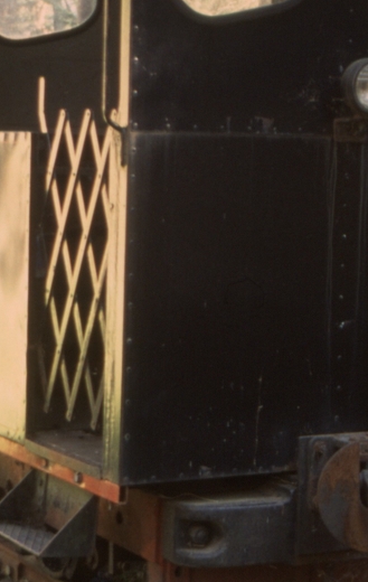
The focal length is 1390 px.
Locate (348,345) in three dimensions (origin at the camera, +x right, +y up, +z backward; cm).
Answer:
(55, -18, -466)

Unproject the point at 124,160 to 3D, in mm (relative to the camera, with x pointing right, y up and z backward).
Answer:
(-180, 397, -4226)

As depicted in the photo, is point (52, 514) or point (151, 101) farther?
point (52, 514)

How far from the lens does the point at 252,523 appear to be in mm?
4408

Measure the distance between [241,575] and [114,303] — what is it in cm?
106

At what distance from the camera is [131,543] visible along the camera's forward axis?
4675mm

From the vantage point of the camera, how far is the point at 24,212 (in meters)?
4.79

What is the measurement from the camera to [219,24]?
4.36 m

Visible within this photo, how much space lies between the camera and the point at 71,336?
5.28m

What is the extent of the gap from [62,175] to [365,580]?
1.82 metres

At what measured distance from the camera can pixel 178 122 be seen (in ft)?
14.1

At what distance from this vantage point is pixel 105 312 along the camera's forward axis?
4388 mm

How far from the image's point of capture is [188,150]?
170 inches

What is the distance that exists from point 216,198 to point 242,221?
119mm

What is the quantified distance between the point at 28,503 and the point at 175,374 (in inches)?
43.2

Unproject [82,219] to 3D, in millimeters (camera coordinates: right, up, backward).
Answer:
(-338, 236, -4620)

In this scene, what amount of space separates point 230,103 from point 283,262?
54 cm

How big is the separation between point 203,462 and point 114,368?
0.43 metres

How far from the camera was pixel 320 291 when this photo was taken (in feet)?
15.0
